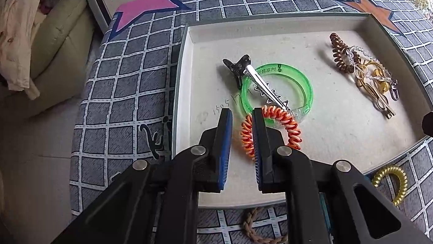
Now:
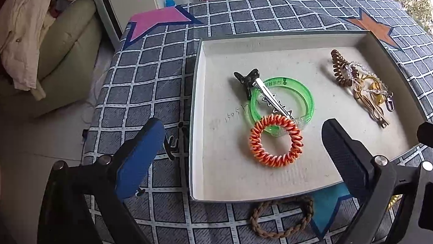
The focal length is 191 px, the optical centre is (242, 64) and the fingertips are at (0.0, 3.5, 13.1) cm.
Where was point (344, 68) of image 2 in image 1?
[345, 53]
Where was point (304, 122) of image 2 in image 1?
[302, 114]
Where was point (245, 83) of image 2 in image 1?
[235, 71]
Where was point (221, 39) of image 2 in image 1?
[209, 24]
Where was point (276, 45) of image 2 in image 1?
[269, 29]
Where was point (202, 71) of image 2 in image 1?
[189, 59]
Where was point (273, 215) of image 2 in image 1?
[269, 219]
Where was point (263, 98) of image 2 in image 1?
[255, 87]
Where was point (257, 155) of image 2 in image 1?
[250, 153]
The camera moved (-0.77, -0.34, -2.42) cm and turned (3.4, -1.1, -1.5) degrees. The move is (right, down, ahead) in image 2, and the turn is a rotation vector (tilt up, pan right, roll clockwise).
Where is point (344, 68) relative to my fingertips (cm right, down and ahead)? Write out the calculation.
In image 1: (345, 53)
Lens distortion: too large to triangulate
Depth by eye ≈ 23.9 cm
Right of the camera ≈ 14.2 cm
Down from the camera ≈ 0.4 cm
Offset = (right, down, depth) - fingertips = (14.2, 0.4, 23.9) - (0.0, 3.5, 13.1) = (14.2, -3.1, 10.8) cm
Would closing now pinch that exact spot? no
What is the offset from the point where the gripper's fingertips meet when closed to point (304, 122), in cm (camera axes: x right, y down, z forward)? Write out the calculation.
In image 1: (302, 114)
Lens distortion: small
Corrected for the turn = (302, 114) rotated by (-3.4, 1.1, 1.5) degrees = (306, 128)
Parallax in y = 128 - 122 = 6 px, too small to triangulate
Depth by eye ≈ 19.6 cm
Right of the camera ≈ 6.7 cm
Down from the camera ≈ 6.3 cm
Offset = (right, down, depth) - fingertips = (6.7, 6.3, 19.6) - (0.0, 3.5, 13.1) = (6.7, 2.8, 6.5) cm
Would closing now pinch that exact spot? no
